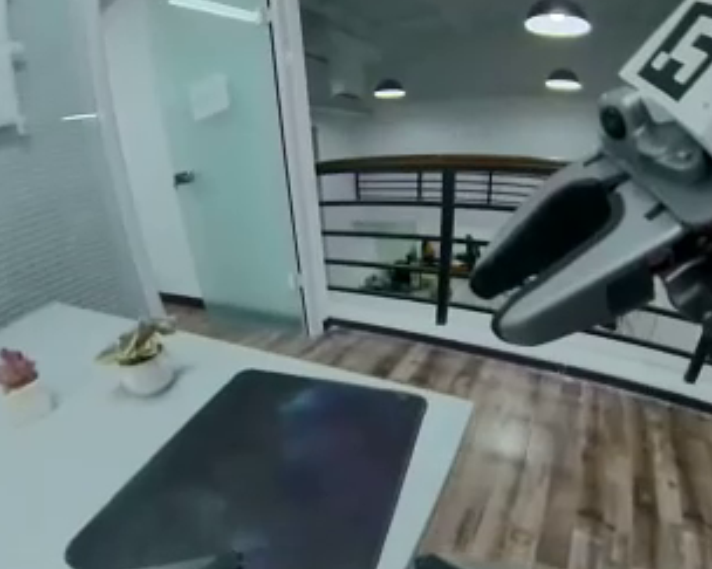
Prompt: how far away is the desk mat at 275,497 from the camera in this shot
Use centimeters. Tell me briefly.
Response: I'd estimate 20.7 cm.

Prompt: Compute the norm of the vector from point 420,331 to the desk mat at 275,497. Use centimeters. Tell me briefly.
Response: It comes to 178.3 cm.

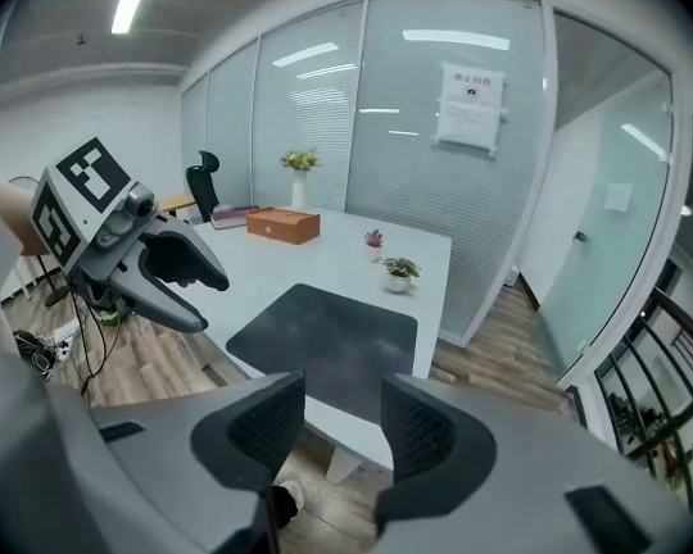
Prompt: how far away is point 470,358 from the camera in this shot
Use centimeters. Tell me briefly.
Response: I'd estimate 117.3 cm.

Prompt: Compute the norm of the vector from point 288,363 to point 497,316. Use centimeters. Tell me briefly.
Response: It comes to 211.8 cm.

